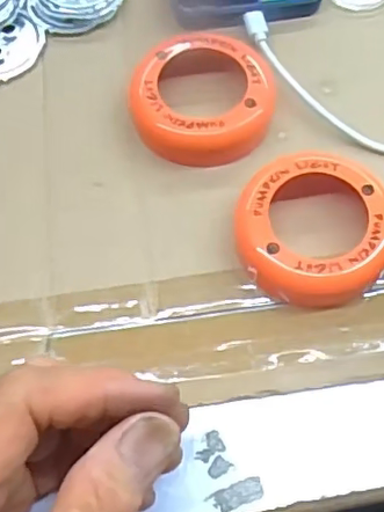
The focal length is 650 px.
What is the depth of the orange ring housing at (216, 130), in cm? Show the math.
Endpoints: (128, 99), (276, 99)
Actual size ≈ 7.0 cm
Size in the image = 276 - 128 = 148 px
Depth = focal length * actual size / size in the image = 650 * 7.0 / 148 = 30.7 cm
